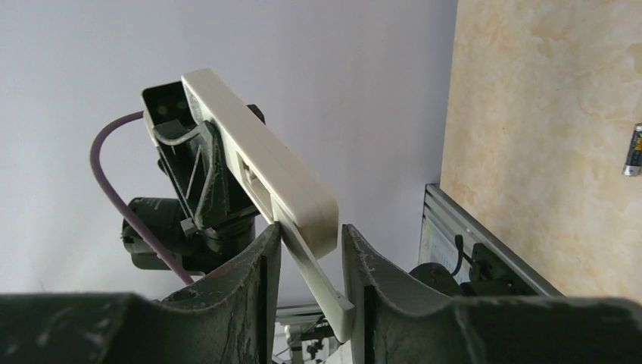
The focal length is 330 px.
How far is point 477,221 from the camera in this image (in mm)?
520

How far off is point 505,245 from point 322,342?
497mm

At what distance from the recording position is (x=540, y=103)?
1.202 ft

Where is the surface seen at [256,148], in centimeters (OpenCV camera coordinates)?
(-3.0, -1.6, 15.0)

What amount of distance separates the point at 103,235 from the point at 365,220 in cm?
54.8

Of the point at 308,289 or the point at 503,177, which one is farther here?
the point at 308,289

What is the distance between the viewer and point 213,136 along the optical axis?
175mm

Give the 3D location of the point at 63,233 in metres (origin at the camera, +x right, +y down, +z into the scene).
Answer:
(-0.526, 0.100, 0.659)

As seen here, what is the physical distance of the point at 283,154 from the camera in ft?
0.482

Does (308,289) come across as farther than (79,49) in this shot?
Yes

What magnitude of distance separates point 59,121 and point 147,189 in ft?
0.609

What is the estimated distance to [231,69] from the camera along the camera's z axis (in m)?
0.574

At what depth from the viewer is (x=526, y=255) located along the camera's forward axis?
0.406 m

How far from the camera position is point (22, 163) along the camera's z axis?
1.968 feet

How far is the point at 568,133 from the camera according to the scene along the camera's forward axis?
0.331m

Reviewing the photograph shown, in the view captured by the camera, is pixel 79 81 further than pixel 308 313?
No

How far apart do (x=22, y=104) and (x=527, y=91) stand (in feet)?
2.572

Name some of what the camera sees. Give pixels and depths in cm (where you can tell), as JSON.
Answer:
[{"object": "thin white back cover", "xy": [322, 276]}, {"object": "remote control", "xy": [253, 159], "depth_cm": 14.5}]
